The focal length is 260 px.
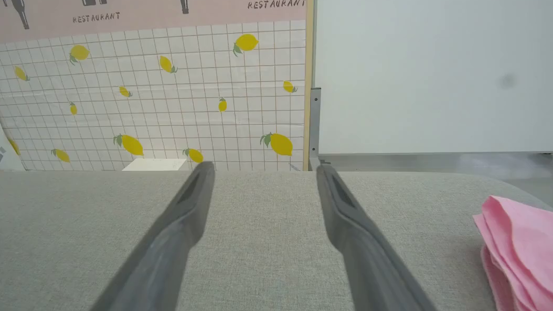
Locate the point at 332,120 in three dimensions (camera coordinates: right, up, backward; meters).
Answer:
(0.230, 0.145, -1.080)

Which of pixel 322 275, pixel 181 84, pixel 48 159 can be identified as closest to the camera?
pixel 322 275

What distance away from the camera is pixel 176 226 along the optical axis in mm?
77

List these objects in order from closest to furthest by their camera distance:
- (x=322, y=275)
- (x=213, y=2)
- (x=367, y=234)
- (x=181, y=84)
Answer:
(x=367, y=234), (x=322, y=275), (x=213, y=2), (x=181, y=84)

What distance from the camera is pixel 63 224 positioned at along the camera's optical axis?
1.053 ft

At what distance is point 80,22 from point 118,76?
0.686 feet

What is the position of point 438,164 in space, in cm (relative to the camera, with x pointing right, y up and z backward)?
(68.6, -3.9, -114.8)

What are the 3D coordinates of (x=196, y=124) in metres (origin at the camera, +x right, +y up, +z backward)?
(-0.299, 0.115, -0.944)

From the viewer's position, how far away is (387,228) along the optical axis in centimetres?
31.3

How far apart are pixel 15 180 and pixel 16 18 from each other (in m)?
0.755

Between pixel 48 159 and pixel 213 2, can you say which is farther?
pixel 48 159

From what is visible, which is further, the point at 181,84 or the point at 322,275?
the point at 181,84

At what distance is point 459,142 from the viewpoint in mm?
1102

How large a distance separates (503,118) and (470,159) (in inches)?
7.74

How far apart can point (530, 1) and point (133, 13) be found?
1320 mm

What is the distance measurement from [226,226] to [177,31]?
2.431 ft

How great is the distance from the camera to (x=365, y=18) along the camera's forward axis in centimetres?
90.7

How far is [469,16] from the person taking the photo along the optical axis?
2.935ft

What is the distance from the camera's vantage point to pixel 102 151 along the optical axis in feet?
3.338

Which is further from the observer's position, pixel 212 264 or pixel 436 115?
pixel 436 115

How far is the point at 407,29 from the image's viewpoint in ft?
3.014

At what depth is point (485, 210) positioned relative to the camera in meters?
0.274

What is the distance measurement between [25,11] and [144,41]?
44.2 cm
